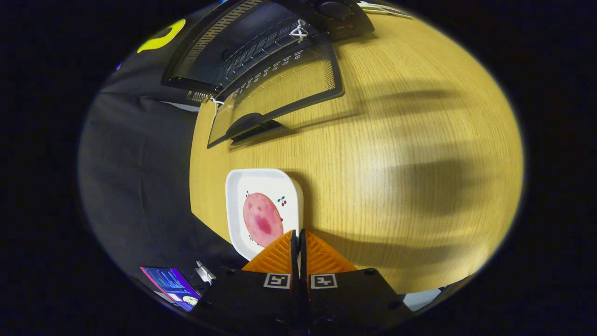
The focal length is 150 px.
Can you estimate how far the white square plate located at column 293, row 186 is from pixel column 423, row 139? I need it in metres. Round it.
0.12 metres.
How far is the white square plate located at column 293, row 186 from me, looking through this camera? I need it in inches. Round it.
5 inches.
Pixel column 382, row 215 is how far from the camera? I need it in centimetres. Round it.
11 centimetres.
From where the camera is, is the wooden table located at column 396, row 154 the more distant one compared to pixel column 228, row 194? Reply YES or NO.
NO.
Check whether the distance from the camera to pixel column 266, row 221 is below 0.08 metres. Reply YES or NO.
NO.
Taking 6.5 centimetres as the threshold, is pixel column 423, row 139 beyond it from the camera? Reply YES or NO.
YES.
